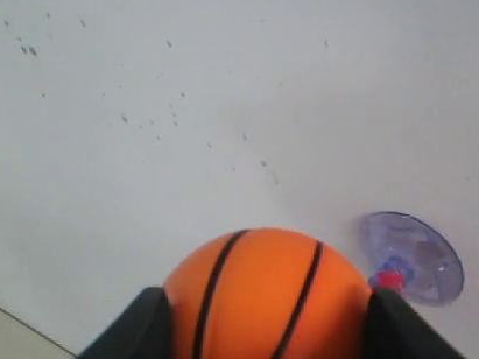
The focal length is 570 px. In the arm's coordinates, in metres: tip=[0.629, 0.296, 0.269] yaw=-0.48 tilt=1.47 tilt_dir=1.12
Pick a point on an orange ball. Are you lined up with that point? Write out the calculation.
Orange ball: at (261, 346)
Going straight down, the gripper lands at: (268, 329)
Error right in the picture ≈ 0.001 m
Error up in the picture ≈ -0.012 m
Picture right, in the arm's axes = (cos(yaw), sin(yaw)) = (cos(-0.48), sin(-0.48)) = (0.887, -0.462)
Picture up, in the arm's axes = (-sin(yaw), cos(yaw)) = (0.462, 0.887)
Move = error right · picture right + error up · picture up = 0.001 · (0.887, -0.462) + (-0.012) · (0.462, 0.887) = (-0.005, -0.011) m
Target = tip + move = (0.629, 0.296) + (-0.005, -0.011) = (0.624, 0.285) m
Length of the move = √((-0.005)² + (-0.011)²) = 0.012 m
Lined up (within 0.02 m)? 0.012 < 0.02, so yes
